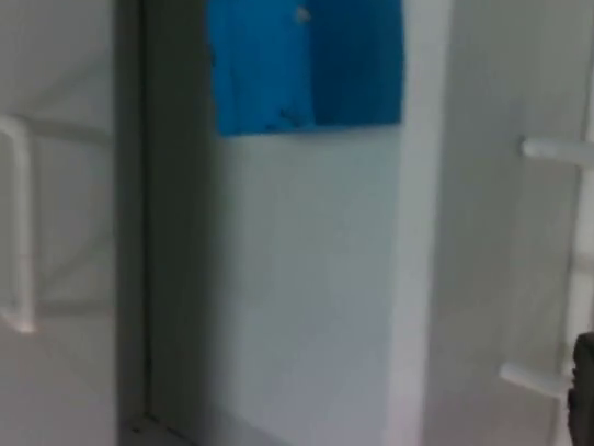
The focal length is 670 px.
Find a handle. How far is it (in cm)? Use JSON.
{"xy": [20, 316], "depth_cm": 23.5}
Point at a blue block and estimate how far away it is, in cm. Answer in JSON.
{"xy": [308, 38], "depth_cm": 21.5}
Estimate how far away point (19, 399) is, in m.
0.24
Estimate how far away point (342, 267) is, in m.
0.29
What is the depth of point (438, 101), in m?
0.16
